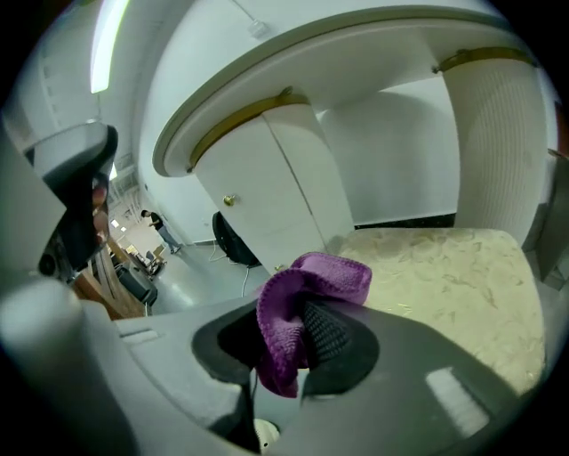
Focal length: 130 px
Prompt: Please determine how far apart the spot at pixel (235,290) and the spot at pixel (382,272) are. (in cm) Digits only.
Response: 111.1

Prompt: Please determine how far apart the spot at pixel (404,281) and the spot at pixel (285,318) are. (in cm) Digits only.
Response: 15.8

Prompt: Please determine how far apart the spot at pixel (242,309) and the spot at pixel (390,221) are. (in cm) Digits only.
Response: 84.2

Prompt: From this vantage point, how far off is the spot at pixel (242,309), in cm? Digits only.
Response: 7.1

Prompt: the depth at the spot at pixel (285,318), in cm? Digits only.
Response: 8.4

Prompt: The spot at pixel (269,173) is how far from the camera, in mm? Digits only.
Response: 240

